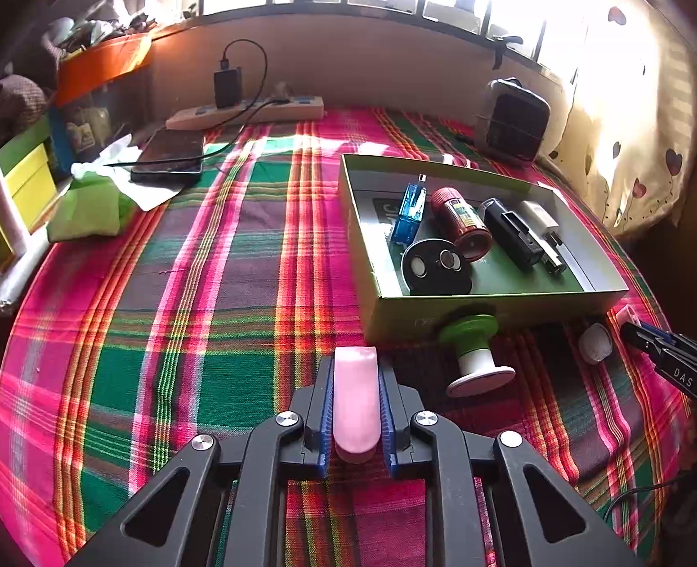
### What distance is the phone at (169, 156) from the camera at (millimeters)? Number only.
227

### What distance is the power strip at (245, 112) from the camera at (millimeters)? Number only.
338

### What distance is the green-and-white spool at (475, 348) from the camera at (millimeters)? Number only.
117

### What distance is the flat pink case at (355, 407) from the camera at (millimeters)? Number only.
100

